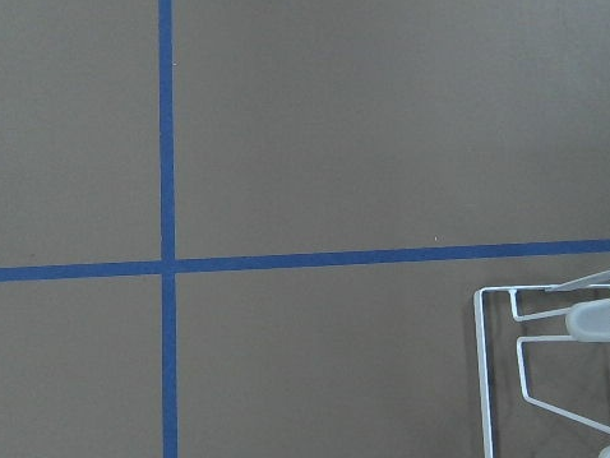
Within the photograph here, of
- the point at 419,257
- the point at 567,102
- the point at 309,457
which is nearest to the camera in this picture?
the point at 309,457

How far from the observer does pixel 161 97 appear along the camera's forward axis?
0.47 metres

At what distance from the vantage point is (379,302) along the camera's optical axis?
0.44m

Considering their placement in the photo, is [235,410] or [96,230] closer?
[235,410]

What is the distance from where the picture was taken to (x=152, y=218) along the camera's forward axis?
45.0 centimetres

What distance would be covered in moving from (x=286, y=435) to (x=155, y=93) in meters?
0.28

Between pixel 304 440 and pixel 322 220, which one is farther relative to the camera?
pixel 322 220

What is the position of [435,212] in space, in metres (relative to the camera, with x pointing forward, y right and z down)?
(0.455, 0.101, -0.013)

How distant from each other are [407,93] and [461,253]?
135mm

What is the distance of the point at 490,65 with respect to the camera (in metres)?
0.48

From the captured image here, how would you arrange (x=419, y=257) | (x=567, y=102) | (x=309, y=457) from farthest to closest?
1. (x=567, y=102)
2. (x=419, y=257)
3. (x=309, y=457)

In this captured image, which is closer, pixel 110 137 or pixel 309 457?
pixel 309 457

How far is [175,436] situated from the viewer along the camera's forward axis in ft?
1.36

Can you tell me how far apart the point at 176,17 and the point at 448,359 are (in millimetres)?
342

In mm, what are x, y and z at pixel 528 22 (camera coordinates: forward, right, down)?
(494, 187, -172)

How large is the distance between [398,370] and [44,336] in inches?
10.08

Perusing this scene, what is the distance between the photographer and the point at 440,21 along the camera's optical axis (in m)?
0.49

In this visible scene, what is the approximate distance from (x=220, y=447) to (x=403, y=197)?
0.23 m

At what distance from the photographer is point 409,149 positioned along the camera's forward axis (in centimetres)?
46.6

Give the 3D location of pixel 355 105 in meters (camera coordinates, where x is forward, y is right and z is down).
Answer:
(0.473, 0.040, -0.098)

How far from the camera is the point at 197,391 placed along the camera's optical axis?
42.2 cm

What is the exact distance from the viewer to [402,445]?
415 millimetres

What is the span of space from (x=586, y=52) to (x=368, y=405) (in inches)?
13.34
